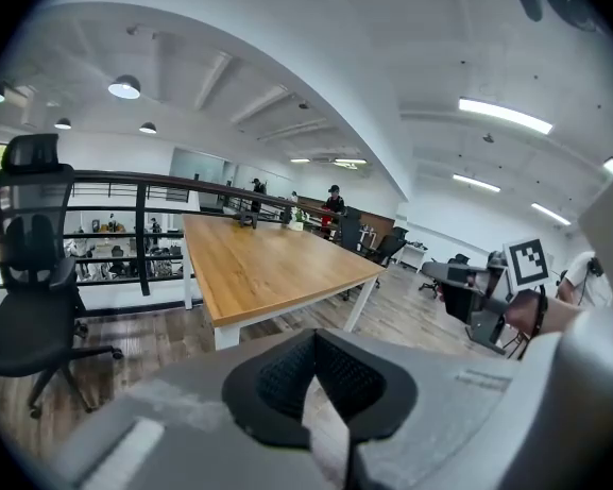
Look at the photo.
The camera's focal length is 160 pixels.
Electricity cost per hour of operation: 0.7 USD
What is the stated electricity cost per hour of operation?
The stated electricity cost is 0.7 USD per hour of operation.

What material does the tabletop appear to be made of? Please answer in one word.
Wood

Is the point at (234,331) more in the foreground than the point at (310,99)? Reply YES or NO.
YES

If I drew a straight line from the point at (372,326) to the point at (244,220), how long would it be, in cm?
164

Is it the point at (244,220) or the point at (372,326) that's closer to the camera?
point at (244,220)

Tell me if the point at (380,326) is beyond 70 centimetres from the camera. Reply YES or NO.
YES

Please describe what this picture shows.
The picture is a wide-angle view of a bright, white-walled office with a large table, black office chairs and several people, with a gripper in the foreground.

